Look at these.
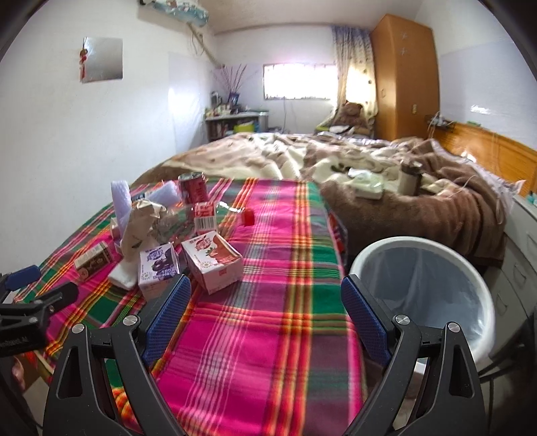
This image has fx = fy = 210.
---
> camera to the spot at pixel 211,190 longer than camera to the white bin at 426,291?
yes
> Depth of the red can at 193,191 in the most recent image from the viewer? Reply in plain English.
Its depth is about 34.0 centimetres.
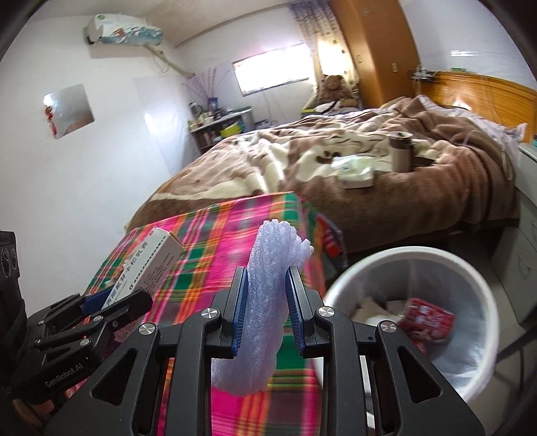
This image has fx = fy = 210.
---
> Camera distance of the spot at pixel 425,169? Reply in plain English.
46.8 centimetres, roughly.
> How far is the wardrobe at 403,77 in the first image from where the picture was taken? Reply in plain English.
The depth is 124.1 centimetres.
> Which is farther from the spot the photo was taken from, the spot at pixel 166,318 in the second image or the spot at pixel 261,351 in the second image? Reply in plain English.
Farther: the spot at pixel 166,318 in the second image
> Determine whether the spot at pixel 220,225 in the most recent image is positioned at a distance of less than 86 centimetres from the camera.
yes
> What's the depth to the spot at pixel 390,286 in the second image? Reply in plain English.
It's 26.3 centimetres away.
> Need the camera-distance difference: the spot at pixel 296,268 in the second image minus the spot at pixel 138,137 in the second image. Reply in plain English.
Depth difference is -137.0 centimetres.
